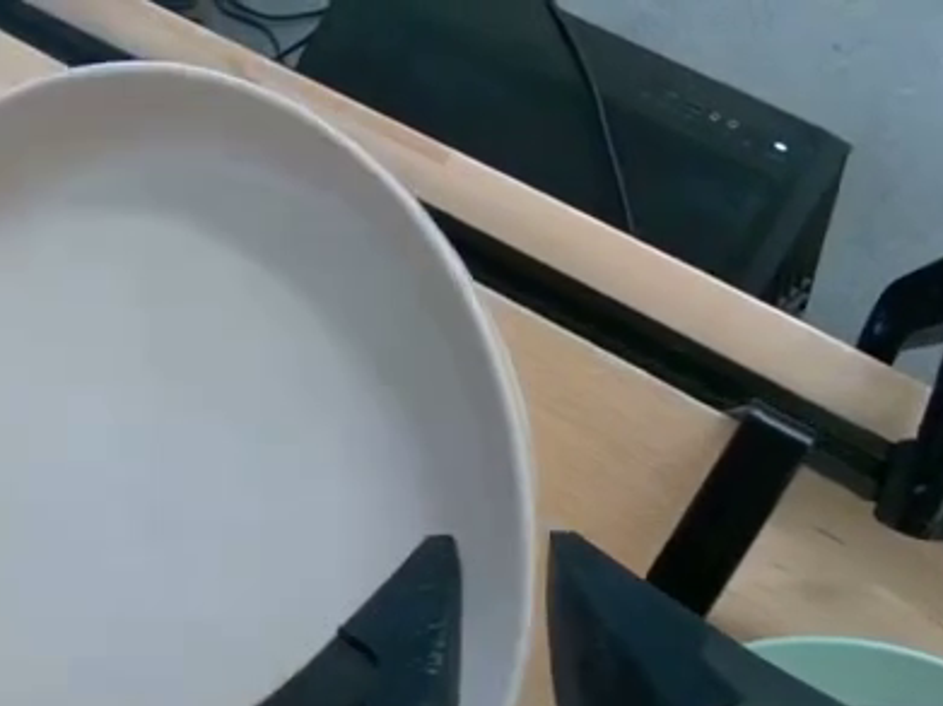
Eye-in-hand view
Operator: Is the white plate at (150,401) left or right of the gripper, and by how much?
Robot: left by 7.3 centimeters
